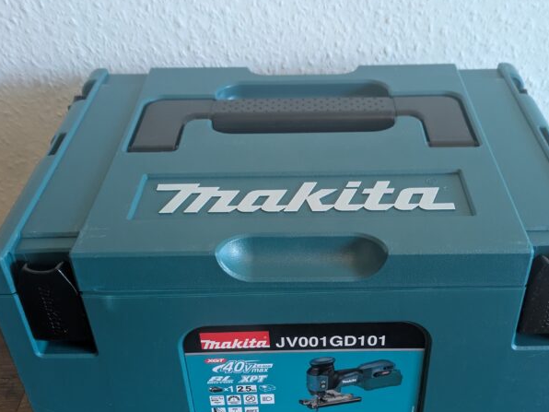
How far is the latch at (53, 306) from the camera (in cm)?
44.0
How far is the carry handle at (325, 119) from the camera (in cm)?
54.9
